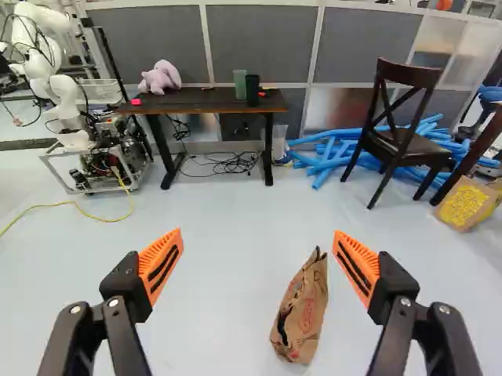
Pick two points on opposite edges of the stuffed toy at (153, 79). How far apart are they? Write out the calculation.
Actual size ≈ 32.1 cm
Edges: (138, 85), (178, 71)
Size in the image = √((178 − 138)² + (85 − 71)²) = 42 px
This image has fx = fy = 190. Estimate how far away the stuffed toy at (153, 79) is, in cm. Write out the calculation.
Distance from the camera = focal length × actual size / size in the image = 190 × 32.1 / 42 = 145.2 cm
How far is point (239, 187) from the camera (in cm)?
164.5
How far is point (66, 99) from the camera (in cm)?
108.4
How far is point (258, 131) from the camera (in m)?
1.994
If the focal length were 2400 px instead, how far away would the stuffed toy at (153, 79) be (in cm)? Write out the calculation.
Distance from the camera = focal length × actual size / size in the image = 2400 × 32.1 / 42 = 1834.3 cm
